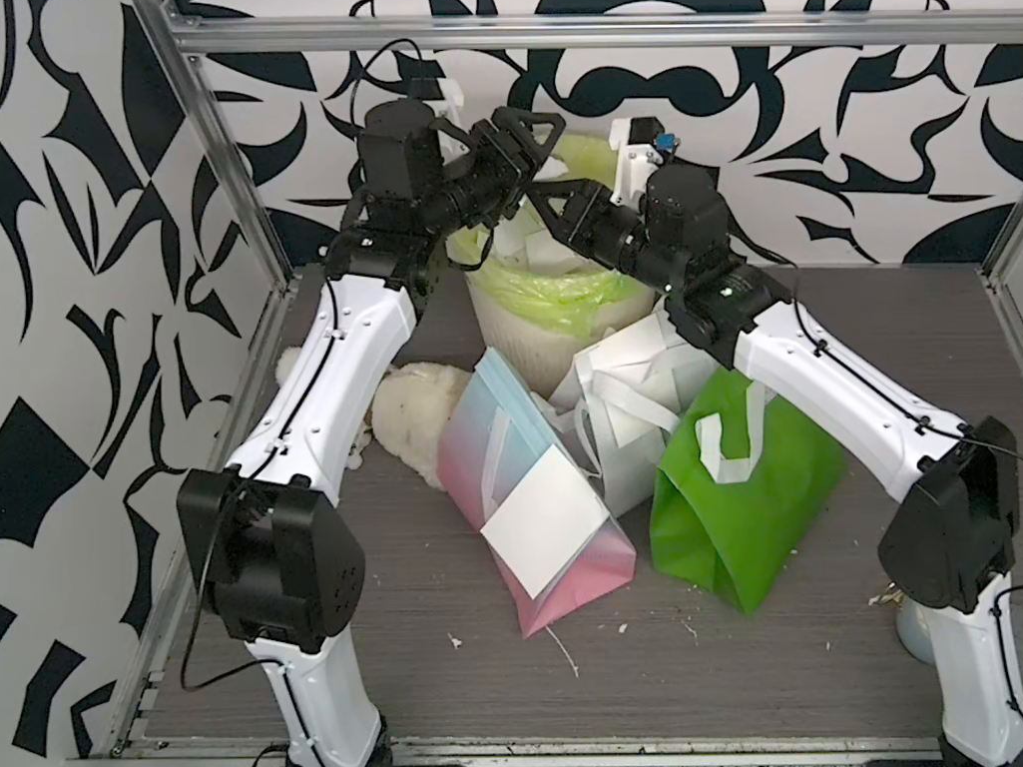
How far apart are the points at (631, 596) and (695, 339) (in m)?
0.391
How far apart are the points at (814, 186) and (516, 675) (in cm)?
82.6
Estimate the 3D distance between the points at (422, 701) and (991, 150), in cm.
107.0
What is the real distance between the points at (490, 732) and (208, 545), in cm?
44.3
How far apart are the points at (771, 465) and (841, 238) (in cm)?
55.2
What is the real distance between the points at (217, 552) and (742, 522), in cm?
51.5
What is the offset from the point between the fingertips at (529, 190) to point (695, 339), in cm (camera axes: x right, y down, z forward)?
15.5, 15.4, -12.7
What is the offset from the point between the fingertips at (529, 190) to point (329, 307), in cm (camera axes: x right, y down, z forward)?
-12.8, 13.0, -20.8
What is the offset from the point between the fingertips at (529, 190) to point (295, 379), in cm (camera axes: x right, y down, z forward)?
-13.8, 18.3, -24.6
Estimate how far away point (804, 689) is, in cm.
83.2
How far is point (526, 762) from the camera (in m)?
0.786
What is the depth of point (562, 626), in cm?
86.0
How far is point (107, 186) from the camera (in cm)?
86.4
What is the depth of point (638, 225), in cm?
69.9
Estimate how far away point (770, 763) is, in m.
0.784
